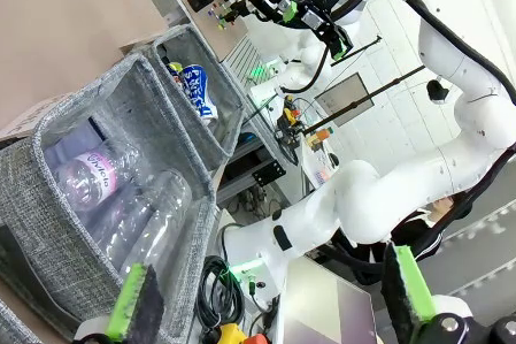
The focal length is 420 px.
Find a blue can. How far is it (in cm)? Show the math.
Pixel: (194, 73)
Edges: (191, 65), (210, 121)
Size in pixels = sqrt((210 - 191)^2 + (121 - 65)^2) = 59 px
Physical size ≈ 11.8 cm
Distance from the camera = focal length * physical size / size in pixels = 420 * 11.8 / 59 = 84.0 cm
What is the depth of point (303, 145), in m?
2.16
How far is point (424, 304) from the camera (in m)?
0.10
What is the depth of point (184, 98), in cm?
61.2
